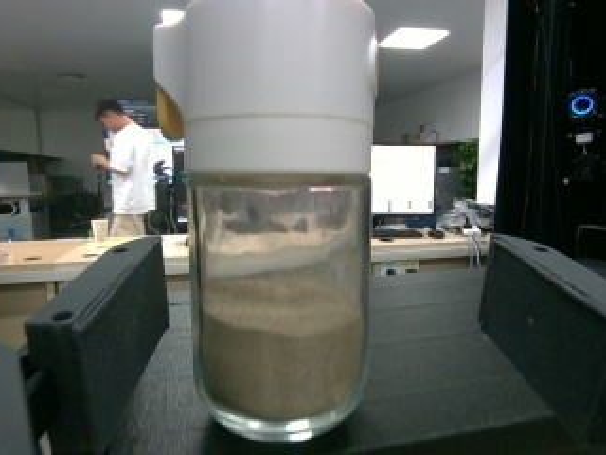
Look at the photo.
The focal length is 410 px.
<question>Between the spot at [552, 207] and the spot at [135, 109], which is nearer the lens?</question>
<answer>The spot at [552, 207]</answer>
<question>Does the spot at [480, 220] or the spot at [559, 21] sit farther from the camera?</question>
<answer>The spot at [480, 220]</answer>
<question>I'd like the distance from the camera to the spot at [605, 101]. Roughly is fine.</question>
<answer>109 cm</answer>
<question>How far from the camera would you say the spot at [593, 173] is? Roughly is fine.</question>
<answer>110 cm</answer>
<question>Determine the distance from the spot at [593, 173] to the spot at [480, 220]. Roughly is fine.</question>
<answer>57 cm</answer>
<question>How far off is the spot at [559, 21] from the spot at [553, 63]? Roughly is fine.</question>
<answer>11 cm</answer>
